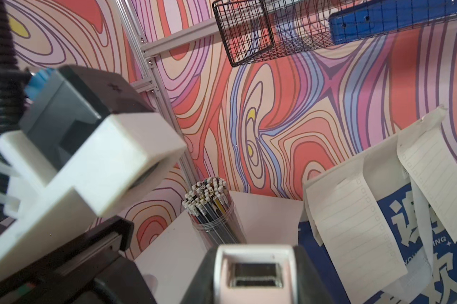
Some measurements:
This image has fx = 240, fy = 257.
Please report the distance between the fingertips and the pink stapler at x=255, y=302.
1.6 cm

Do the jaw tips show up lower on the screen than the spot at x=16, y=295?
no

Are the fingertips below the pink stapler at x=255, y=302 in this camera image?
no

